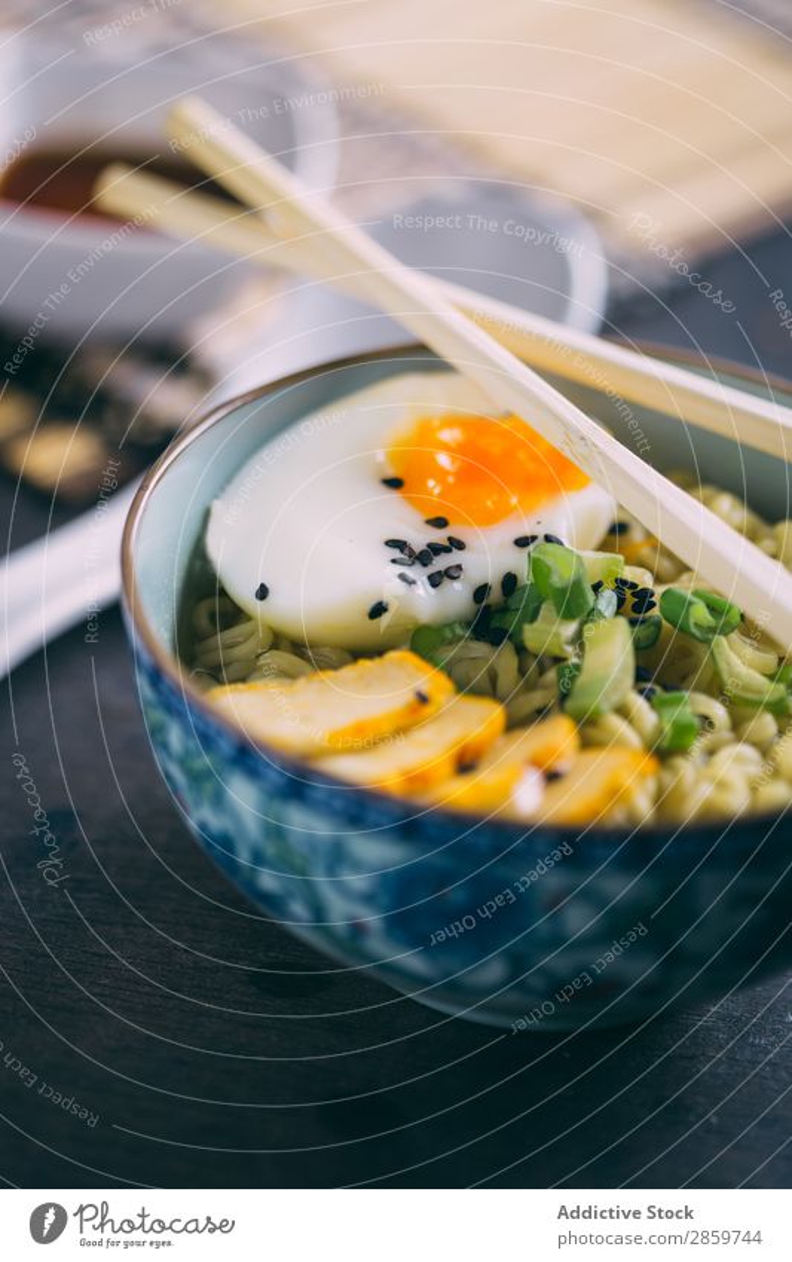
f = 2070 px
### I'm curious how wide the fried egg is. Tell me briefly.
Roughly 3.9 cm.

### What's the biggest dimension of the green onion slice located at (699, 613)? Tell me briefly.
Around 1.2 cm, longest side.

### What size is the fried egg along its longest edge? Tell me briefly.
close to 6.2 cm

### From this vantage point, how far off is the green onion slice located at (699, 613)? Tell me briefly.
I'd estimate 31.3 cm.

